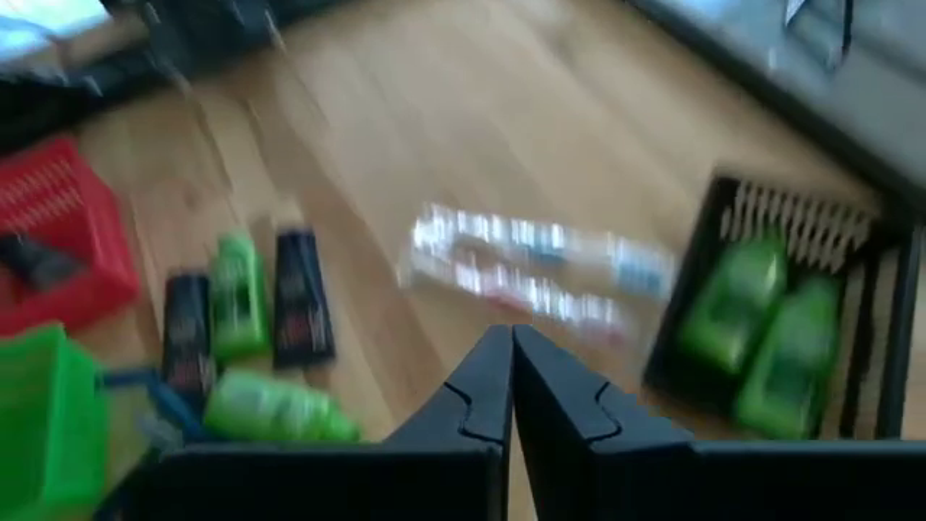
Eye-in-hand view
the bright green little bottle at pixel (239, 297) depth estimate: 32.9 centimetres
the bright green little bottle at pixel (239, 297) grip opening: 3.6 centimetres
